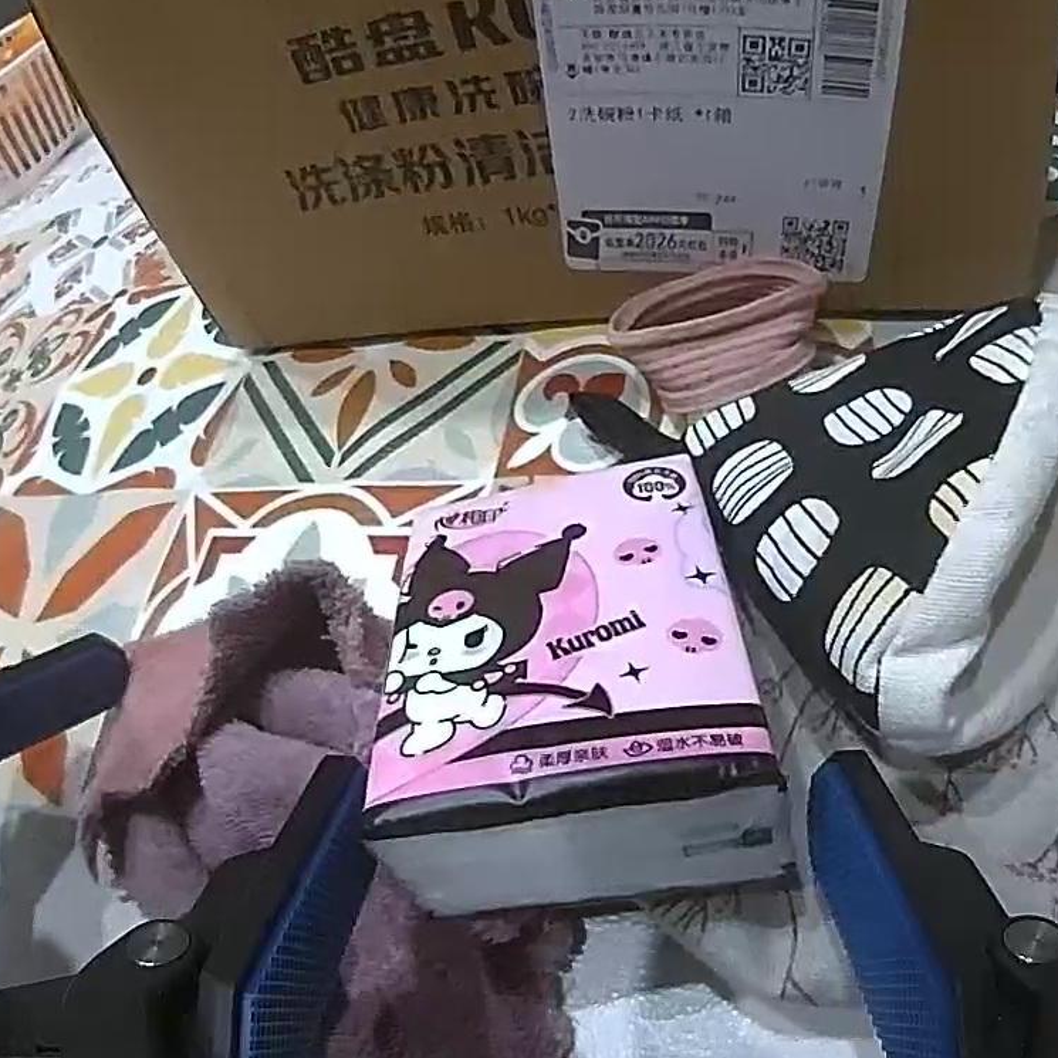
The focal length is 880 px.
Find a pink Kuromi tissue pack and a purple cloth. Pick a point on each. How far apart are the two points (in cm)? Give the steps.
Pink Kuromi tissue pack: pixel (574, 742), depth ≈ 10.5 cm
Purple cloth: pixel (448, 1050), depth ≈ 12.5 cm
Offset in the image plane ≈ 6.3 cm
Depth offset = 12.5 − 10.5 = 2.0 cm
Straight-line distance = √(offset in the image plane² + depth offset²) = √(6.3² + 2.0²) = 6.6 cm
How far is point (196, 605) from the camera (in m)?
0.20
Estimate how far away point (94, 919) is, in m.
0.16
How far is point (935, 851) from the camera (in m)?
0.09
